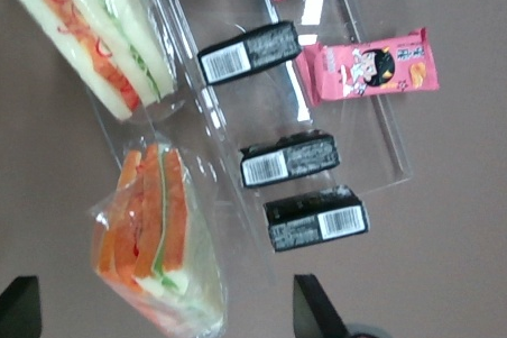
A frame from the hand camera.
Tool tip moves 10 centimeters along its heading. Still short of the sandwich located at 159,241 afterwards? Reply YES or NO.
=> NO
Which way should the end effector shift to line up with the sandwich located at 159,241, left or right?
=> left
